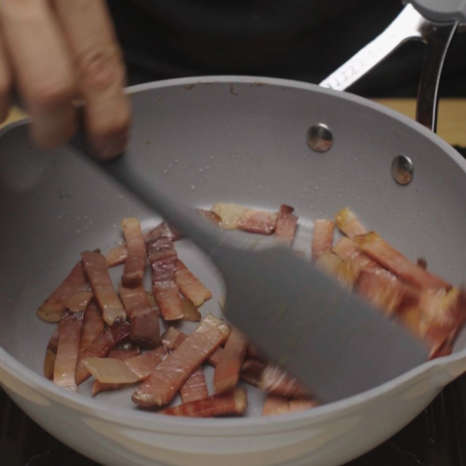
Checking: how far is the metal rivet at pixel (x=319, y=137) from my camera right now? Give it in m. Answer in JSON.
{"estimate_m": 0.502}

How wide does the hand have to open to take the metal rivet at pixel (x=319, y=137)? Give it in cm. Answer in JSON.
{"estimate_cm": 1.4}

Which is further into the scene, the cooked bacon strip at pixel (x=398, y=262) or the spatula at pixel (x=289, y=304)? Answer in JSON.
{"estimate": "cooked bacon strip"}

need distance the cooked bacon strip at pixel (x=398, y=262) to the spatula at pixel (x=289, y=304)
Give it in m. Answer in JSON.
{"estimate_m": 0.093}

